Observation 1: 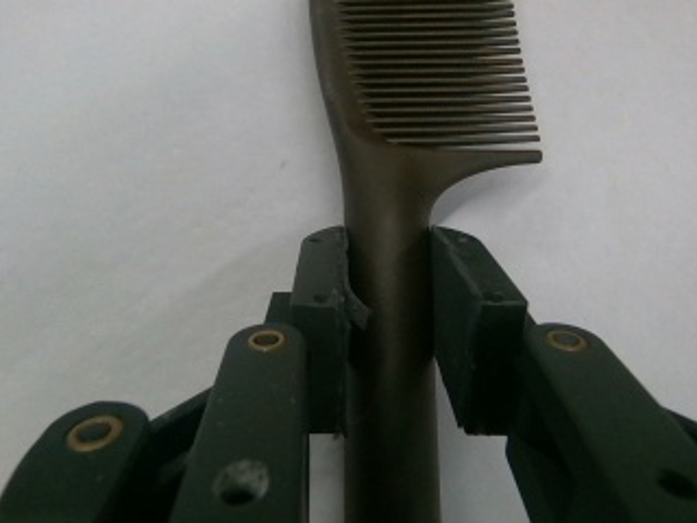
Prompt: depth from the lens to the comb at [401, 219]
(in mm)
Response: 94mm.

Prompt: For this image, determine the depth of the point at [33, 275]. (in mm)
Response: 115mm.

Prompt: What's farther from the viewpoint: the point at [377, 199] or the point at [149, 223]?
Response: The point at [149, 223].

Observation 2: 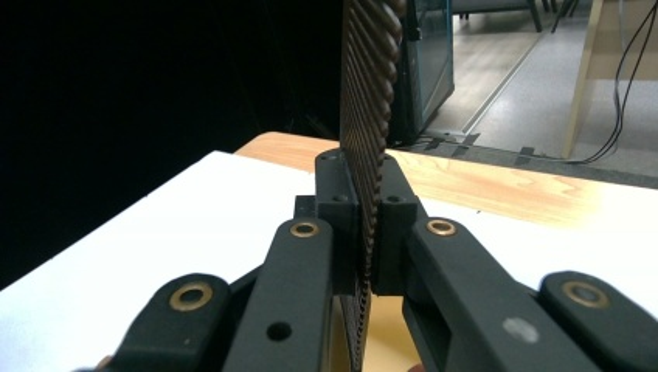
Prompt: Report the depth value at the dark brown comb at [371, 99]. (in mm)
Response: 74mm.

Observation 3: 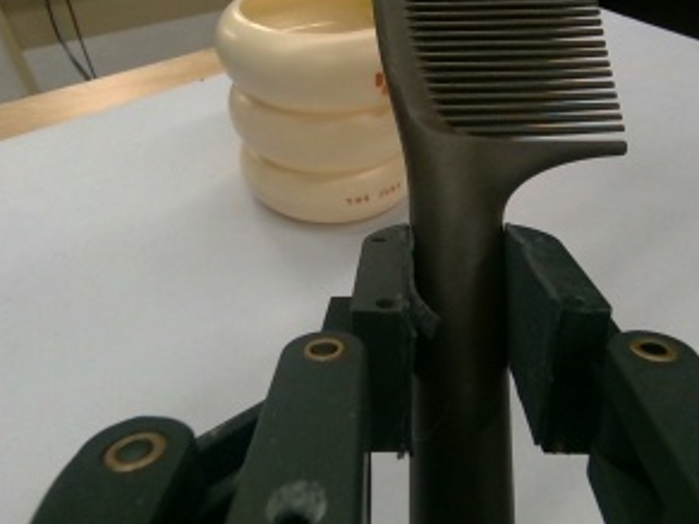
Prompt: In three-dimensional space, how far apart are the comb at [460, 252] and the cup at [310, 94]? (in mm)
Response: 156mm.

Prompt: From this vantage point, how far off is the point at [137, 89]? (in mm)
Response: 444mm.

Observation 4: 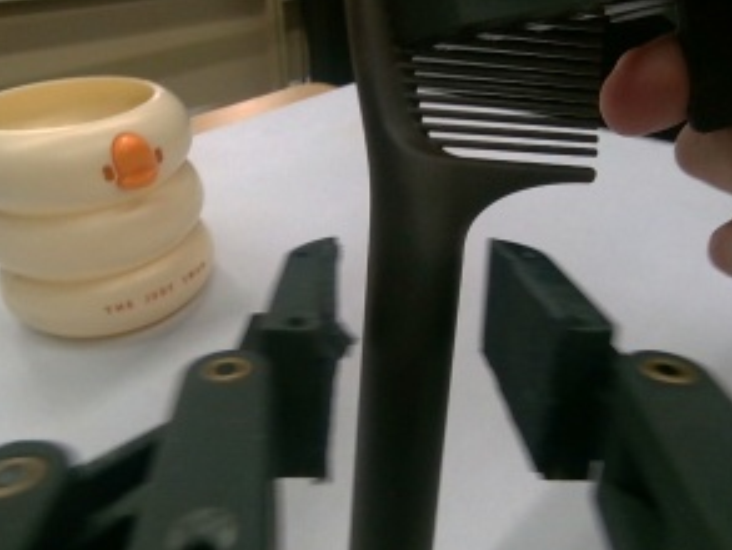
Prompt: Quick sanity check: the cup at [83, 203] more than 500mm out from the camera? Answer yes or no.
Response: No.

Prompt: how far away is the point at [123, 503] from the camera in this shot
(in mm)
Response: 67mm.

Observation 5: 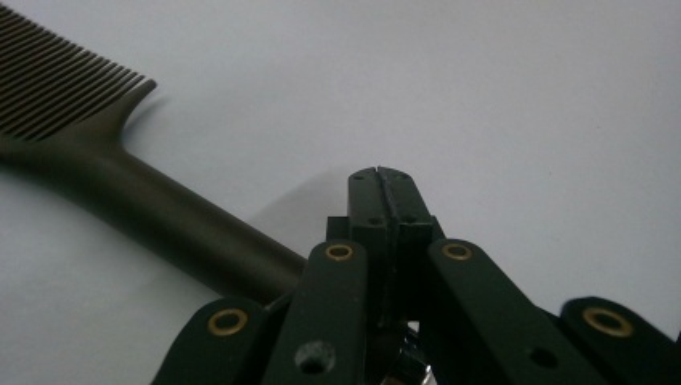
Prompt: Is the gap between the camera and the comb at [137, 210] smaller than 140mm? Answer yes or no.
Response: Yes.

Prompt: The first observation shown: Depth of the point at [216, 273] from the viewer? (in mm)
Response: 116mm.

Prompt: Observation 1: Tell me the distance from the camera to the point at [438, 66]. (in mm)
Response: 102mm.

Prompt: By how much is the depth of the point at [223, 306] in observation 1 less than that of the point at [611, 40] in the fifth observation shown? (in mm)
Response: 90mm.

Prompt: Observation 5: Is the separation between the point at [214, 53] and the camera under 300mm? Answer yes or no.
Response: Yes.

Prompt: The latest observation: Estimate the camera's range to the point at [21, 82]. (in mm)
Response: 95mm.

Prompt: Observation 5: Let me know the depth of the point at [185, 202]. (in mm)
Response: 85mm.

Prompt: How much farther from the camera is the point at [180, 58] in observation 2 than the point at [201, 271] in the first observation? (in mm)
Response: 991mm.

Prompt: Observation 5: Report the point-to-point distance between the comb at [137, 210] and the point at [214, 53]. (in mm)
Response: 73mm.

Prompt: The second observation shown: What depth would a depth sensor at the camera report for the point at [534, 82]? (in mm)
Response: 1965mm.

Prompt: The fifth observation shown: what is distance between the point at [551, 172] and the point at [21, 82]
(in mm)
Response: 187mm.

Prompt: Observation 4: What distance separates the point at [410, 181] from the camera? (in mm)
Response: 84mm.

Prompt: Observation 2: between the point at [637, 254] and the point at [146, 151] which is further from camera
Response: The point at [146, 151].

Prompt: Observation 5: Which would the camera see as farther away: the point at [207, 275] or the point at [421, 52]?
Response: The point at [421, 52].

